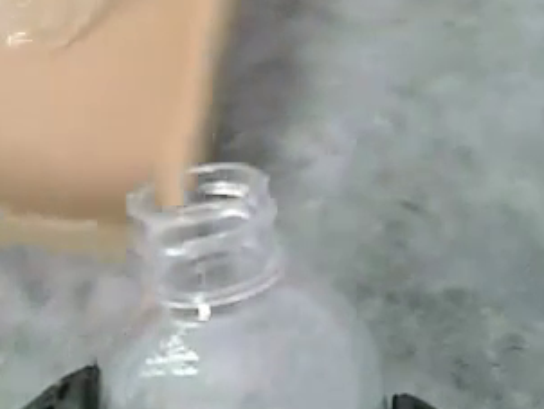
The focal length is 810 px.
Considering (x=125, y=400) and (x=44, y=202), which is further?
(x=44, y=202)

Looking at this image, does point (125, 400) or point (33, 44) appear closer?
point (125, 400)

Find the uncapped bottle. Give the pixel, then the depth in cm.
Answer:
(247, 361), 12.3 cm

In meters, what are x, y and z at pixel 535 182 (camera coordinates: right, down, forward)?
(0.077, -0.006, 0.243)

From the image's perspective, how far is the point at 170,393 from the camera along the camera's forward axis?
123 mm

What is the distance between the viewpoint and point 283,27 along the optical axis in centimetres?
25.5

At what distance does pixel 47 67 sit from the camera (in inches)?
9.91

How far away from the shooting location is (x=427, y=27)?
10.08 inches

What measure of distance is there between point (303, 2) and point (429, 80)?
0.149ft

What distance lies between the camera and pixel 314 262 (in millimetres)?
233

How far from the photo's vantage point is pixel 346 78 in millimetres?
250

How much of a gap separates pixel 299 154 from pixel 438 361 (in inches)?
2.82

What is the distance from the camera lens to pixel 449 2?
0.259m

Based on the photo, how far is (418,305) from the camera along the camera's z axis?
231 mm

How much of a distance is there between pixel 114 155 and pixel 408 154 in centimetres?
8.8

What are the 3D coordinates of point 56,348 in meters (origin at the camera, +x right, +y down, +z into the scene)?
(-0.061, 0.040, 0.223)

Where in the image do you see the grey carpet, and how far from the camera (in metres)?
(535, 118), 0.249 metres

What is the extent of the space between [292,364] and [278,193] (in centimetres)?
11.7
